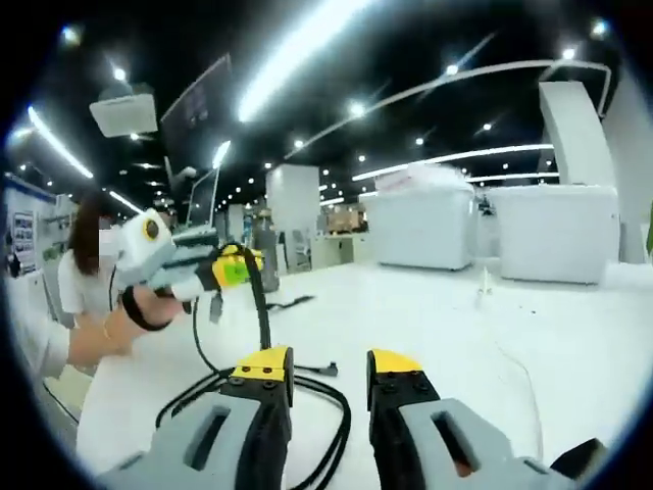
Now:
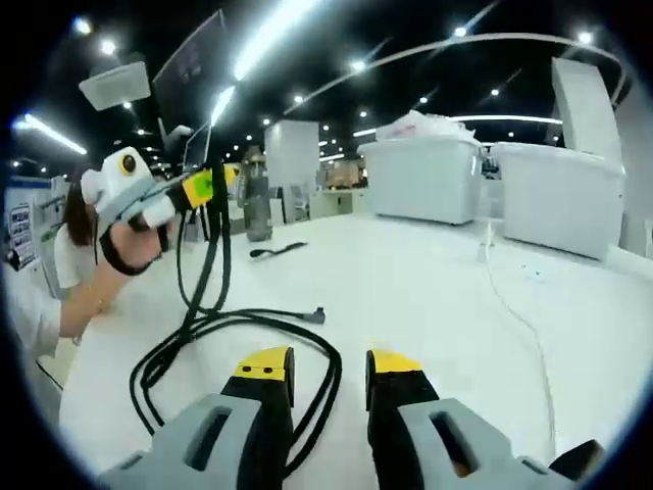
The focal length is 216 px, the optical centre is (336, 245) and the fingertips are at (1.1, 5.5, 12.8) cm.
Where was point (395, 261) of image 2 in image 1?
[398, 314]
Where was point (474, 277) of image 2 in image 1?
[472, 323]
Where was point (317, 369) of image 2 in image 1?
[331, 421]
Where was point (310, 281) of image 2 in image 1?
[320, 334]
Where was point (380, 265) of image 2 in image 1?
[384, 318]
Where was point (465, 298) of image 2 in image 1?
[462, 346]
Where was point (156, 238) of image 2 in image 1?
[179, 305]
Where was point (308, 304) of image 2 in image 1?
[321, 359]
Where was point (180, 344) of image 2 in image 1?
[199, 394]
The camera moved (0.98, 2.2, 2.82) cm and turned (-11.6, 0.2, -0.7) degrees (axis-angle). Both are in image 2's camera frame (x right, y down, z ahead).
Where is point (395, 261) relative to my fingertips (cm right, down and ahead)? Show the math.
Same point in image 1: (398, 314)
Lens distortion: small
Corrected for the turn = (398, 314) rotated by (11.6, -0.2, 0.7) degrees = (394, 269)
Disparity in y = 269 − 261 = 8 px, too small to triangulate
Depth by eye ≈ 34.6 cm
Right of the camera ≈ 9.7 cm
Down from the camera ≈ 2.7 cm
From the fingertips = (right, down, depth) − fingertips = (9.7, 2.7, 34.6) − (1.1, 5.5, 12.8) = (8.6, -2.8, 21.8) cm
Is that point where the fingertips would close? no
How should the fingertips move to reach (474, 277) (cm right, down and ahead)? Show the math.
Same point in image 1: (472, 323)
Lens distortion: too large to triangulate
Depth by eye ≈ 26.4 cm
Right of the camera ≈ 20.0 cm
Down from the camera ≈ 4.6 cm
From the fingertips = (right, down, depth) − fingertips = (20.0, 4.6, 26.4) − (1.1, 5.5, 12.8) = (18.9, -0.9, 13.6) cm
Is that point where the fingertips would close? no
